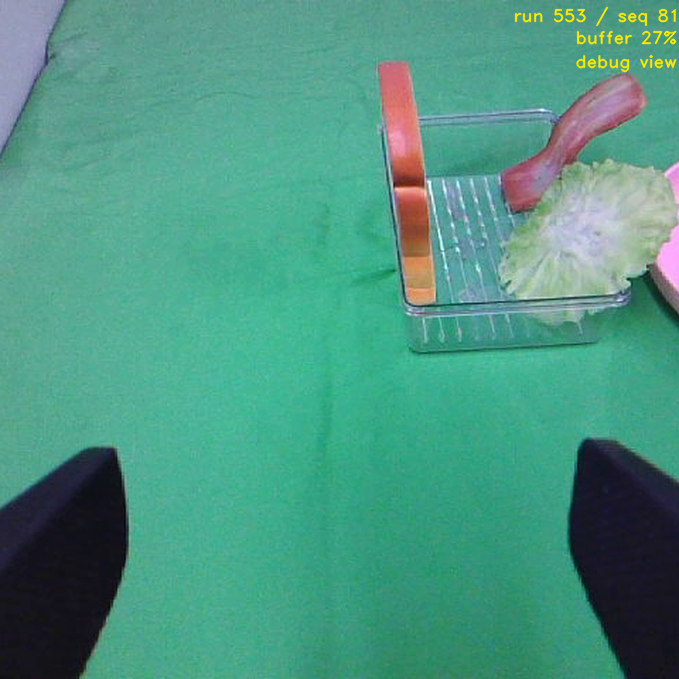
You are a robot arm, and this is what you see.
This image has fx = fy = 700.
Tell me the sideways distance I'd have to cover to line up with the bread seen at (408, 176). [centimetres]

3.8 right

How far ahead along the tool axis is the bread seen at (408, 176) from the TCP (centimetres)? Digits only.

27.4

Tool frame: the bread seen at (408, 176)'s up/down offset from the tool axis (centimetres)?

0.6 up

